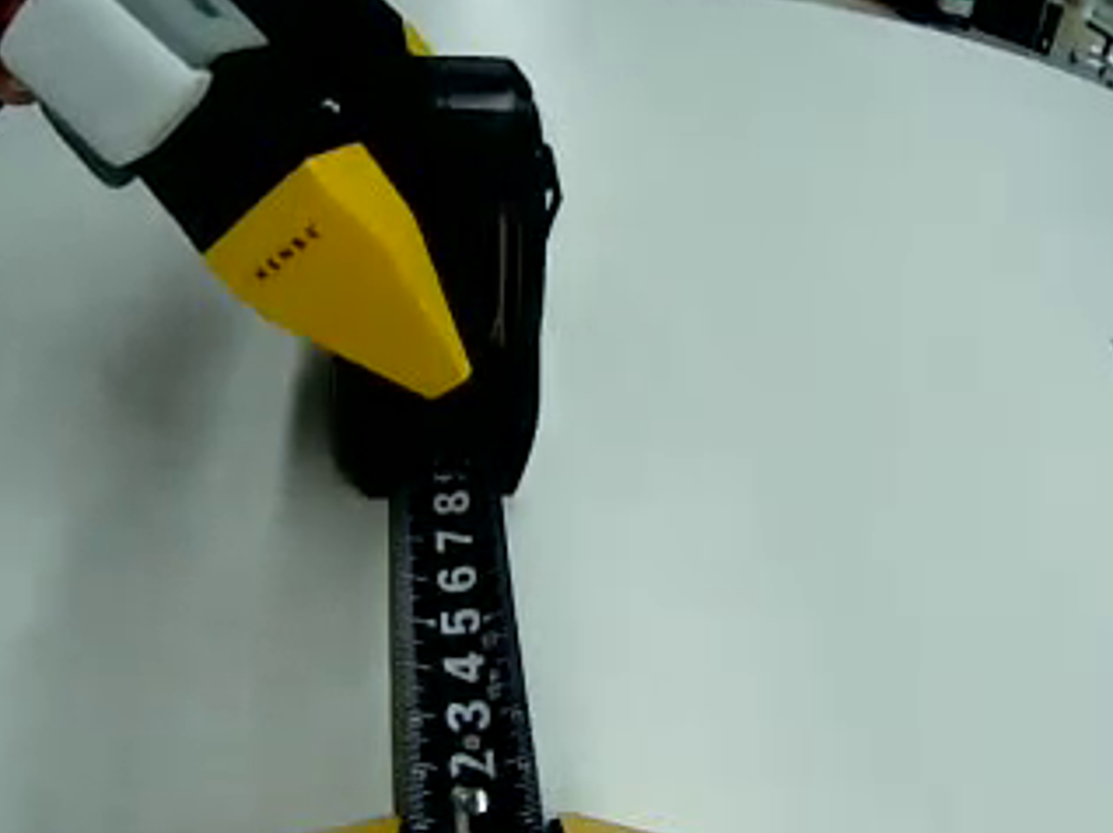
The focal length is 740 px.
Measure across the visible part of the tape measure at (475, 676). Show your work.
Physical size ≈ 2.2 cm
Opposite edges: (395, 687), (520, 670)
Size in pixels = sqrt((520 - 395)^2 + (687 - 670)^2) = 126 px
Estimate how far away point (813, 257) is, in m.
0.242
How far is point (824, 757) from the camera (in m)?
0.133
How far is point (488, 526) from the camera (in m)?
0.154
